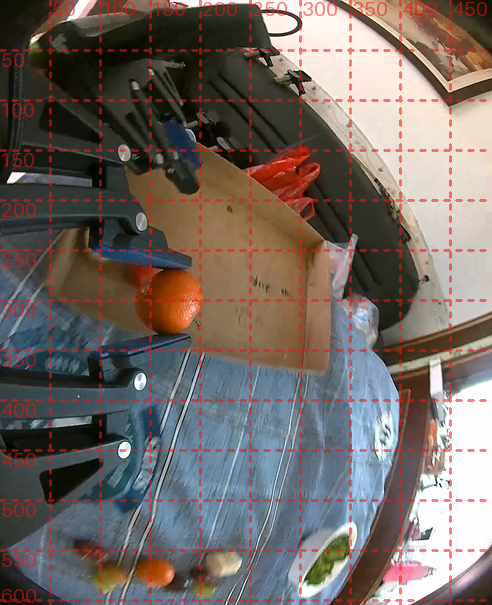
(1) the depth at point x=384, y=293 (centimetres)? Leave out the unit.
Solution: 101.5
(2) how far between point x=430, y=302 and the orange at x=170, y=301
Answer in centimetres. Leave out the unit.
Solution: 154.8
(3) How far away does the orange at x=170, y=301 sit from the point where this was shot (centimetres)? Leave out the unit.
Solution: 10.3
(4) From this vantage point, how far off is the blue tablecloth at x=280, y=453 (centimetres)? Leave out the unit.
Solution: 22.3
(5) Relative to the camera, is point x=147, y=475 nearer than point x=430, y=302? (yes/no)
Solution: Yes
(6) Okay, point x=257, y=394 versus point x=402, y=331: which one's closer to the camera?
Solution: point x=257, y=394
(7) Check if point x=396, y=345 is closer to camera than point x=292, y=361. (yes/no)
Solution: No
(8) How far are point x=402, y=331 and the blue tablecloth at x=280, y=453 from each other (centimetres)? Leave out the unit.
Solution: 141.6
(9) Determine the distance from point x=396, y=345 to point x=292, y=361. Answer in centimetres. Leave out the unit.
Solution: 126.1
